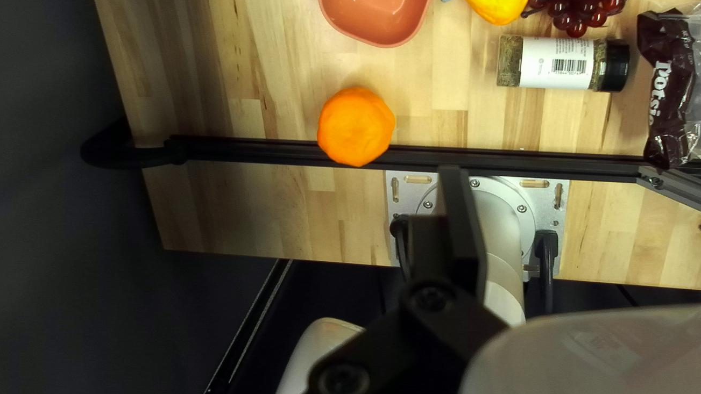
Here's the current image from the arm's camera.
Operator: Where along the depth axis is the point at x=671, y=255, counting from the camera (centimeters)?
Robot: 57.4 centimeters
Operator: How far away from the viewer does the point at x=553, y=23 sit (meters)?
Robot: 0.481 meters
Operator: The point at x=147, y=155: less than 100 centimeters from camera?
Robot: yep
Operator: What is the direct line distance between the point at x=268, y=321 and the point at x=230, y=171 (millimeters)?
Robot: 449 millimeters
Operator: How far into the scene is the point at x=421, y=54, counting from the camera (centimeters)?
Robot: 52.9 centimeters
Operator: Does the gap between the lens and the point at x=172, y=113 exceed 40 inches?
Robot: nope
